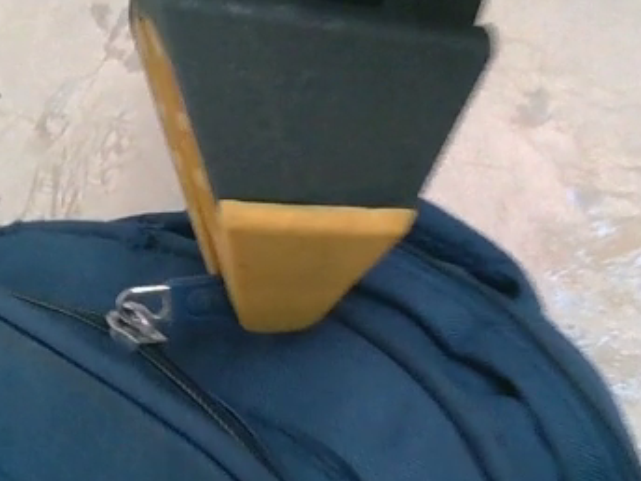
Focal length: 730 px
Prompt: From the viewpoint of this shot, is pixel [621, 232] under 60 centimeters away? Answer yes or no.
Response: Yes.

Prompt: Camera distance of pixel [388, 383]? Tell me briefly.
Response: That's 16.3 centimeters.

Prompt: What depth would a depth sensor at the camera report for pixel [252, 245]? Tell me briefly.
Response: The depth is 12.6 centimeters.

Prompt: Which one's nearer, pixel [246, 364] or pixel [561, 286]? Tell me briefly.
Response: Pixel [246, 364], by the look of it.

Prompt: If you measured from the camera, would pixel [97, 64] or pixel [347, 338] be closer? Tell me briefly.
Response: pixel [347, 338]

Prompt: Tell me how far it is between pixel [347, 338] and pixel [388, 383]. Tell me briefly.
Response: Roughly 1.4 centimeters in a straight line.

Prompt: If you measured straight from pixel [97, 64] to pixel [621, 232] with a ruler, what would you get? Tell me briefly.
Response: That's roughly 33.0 centimeters.

